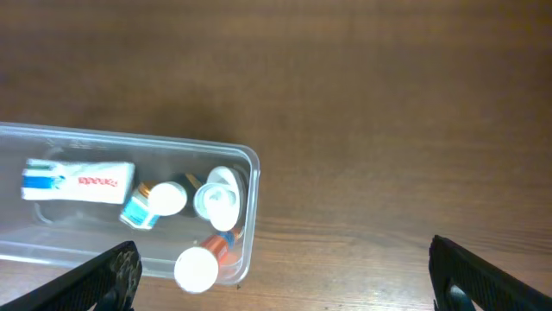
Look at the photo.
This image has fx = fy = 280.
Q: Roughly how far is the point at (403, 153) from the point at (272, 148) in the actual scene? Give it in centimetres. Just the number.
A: 17.4
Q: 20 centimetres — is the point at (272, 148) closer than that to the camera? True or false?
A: False.
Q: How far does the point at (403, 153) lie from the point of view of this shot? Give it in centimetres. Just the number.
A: 37.0
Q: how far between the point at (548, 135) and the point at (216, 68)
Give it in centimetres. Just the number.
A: 45.4
